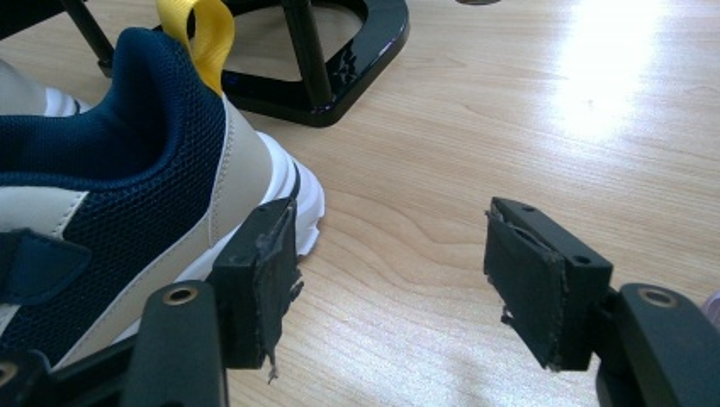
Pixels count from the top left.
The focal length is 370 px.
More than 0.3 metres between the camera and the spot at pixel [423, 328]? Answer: no
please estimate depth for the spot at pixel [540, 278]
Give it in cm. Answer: Depth: 7.5 centimetres.
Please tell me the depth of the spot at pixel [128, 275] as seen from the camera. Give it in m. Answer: Somewhere near 0.121 metres.
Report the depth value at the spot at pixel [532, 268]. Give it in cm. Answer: It's roughly 7.8 centimetres from the lens.
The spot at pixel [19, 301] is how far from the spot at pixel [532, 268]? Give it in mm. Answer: Close to 134 millimetres.
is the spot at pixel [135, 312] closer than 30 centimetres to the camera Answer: yes
